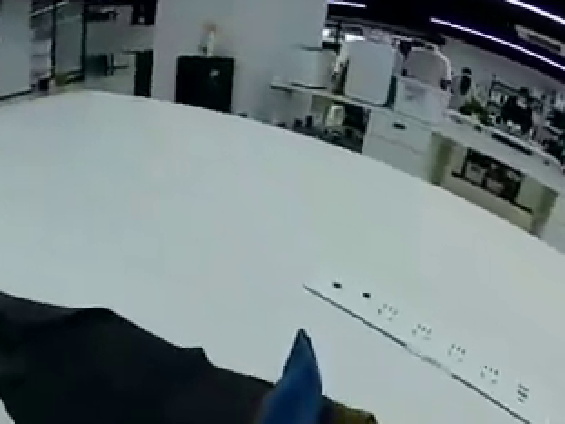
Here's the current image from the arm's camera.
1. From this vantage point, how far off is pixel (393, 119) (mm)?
Pixel (393, 119) lies at roughly 2152 mm from the camera.
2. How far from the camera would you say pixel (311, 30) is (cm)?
Pixel (311, 30) sits 298.8 cm from the camera.
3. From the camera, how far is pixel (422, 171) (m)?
From the lens, pixel (422, 171) is about 2.166 m away.
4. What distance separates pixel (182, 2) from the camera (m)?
Pixel (182, 2) lies at roughly 2.617 m from the camera.
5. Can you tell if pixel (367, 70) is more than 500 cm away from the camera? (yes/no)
no
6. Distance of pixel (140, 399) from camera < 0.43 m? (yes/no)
yes
